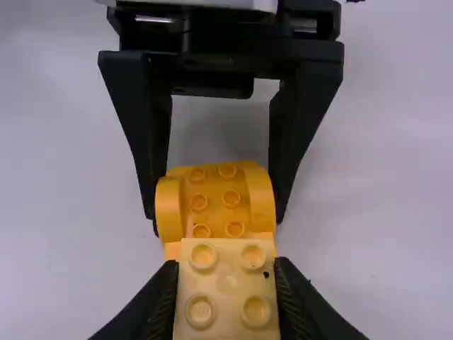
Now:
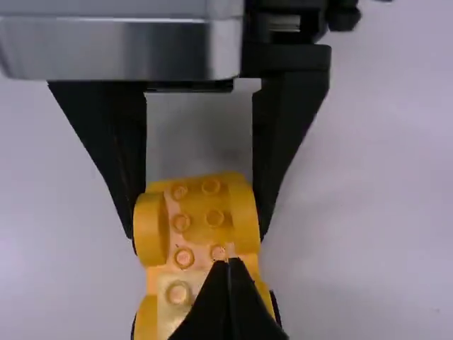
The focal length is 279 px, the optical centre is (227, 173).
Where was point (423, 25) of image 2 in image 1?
[421, 54]
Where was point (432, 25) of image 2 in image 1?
[429, 54]
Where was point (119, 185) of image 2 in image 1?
[145, 163]
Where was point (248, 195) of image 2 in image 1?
[263, 174]
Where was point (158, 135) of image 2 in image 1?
[178, 137]
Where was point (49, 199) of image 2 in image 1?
[72, 189]
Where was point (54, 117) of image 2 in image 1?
[84, 119]
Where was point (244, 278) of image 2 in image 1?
on the gripper
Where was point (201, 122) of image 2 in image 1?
[218, 127]
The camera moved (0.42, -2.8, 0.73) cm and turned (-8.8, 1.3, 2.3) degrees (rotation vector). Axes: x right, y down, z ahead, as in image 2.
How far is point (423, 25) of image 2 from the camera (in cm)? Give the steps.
In image 1: (421, 54)
Lens distortion: small
Without the rotation = (421, 54) rotated by (8.8, -1.3, -2.3) degrees = (422, -7)
Shift in y = -7 - 25 = -32 px
Pixels from centre = -7 - 173 = -180 px
Depth = (focal length · move down - pixels from centre · move ahead) / shift = (279 · (-2.8) - (-180) · 0.73) / (-32) = (-781.2 - (-131.4)) / (-32) = -649.8 / (-32) = 20.3 cm
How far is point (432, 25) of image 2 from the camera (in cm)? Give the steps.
In image 1: (429, 54)
Lens distortion: small
Without the rotation = (429, 54) rotated by (8.8, -1.3, -2.3) degrees = (430, -7)
Shift in y = -7 - 25 = -32 px
Pixels from centre = -7 - 173 = -180 px
Depth = (focal length · move down - pixels from centre · move ahead) / shift = (279 · (-2.8) - (-180) · 0.73) / (-32) = (-781.2 - (-131.4)) / (-32) = -649.8 / (-32) = 20.3 cm
